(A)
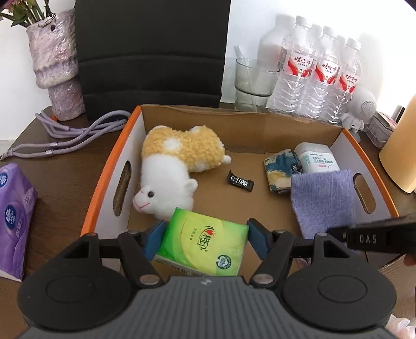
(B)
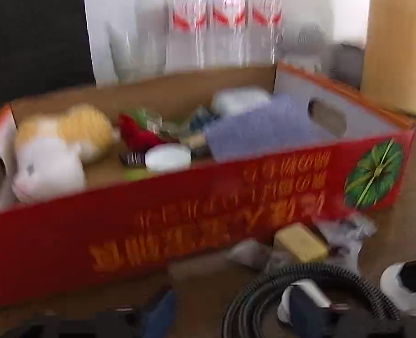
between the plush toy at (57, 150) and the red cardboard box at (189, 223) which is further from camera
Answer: plush toy
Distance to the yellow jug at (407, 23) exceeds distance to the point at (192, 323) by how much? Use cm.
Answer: 23.4
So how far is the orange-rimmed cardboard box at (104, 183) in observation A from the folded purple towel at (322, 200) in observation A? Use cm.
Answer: 23.9
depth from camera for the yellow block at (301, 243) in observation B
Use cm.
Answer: 20.5
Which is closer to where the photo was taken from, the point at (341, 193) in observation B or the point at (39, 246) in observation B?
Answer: point at (39, 246) in observation B
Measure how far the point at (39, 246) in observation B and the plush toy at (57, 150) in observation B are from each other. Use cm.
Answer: 13.2
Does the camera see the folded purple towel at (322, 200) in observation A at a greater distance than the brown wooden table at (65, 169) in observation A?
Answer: no
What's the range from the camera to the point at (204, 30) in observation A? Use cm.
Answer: 21.7
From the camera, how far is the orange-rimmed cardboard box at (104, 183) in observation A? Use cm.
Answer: 15.5
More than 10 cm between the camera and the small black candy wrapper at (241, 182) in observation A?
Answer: yes
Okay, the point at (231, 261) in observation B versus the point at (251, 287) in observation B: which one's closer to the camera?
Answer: point at (251, 287) in observation B
